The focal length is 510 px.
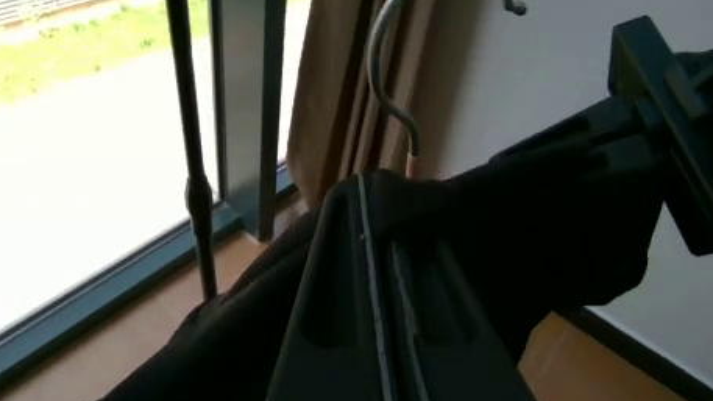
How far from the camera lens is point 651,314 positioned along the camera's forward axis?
141.1cm

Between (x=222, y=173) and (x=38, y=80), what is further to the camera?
(x=222, y=173)

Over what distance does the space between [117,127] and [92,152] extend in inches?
3.69

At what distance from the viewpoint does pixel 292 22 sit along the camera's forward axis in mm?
1291

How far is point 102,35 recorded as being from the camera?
116.9cm

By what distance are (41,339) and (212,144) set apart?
0.705 m

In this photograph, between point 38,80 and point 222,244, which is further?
point 222,244

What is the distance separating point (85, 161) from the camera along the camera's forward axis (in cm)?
133.1

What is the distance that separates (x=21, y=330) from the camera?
50.97 inches

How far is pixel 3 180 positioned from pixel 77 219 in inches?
9.60

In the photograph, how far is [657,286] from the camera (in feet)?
4.447

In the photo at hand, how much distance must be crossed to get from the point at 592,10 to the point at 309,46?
0.665 m

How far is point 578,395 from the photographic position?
1411 millimetres

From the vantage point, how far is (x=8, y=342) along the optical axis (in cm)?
126.7

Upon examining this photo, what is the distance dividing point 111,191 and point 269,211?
1.525 ft

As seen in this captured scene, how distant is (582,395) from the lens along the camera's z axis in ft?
4.636

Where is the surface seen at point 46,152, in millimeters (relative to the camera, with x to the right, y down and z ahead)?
(-780, -122, 1239)

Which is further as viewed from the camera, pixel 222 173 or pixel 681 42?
pixel 222 173

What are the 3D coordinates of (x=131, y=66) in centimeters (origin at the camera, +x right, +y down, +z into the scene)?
(-56.9, -33.9, 126.6)

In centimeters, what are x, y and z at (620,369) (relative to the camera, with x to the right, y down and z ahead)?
(76.3, 49.0, 149.1)

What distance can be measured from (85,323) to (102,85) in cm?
64.7
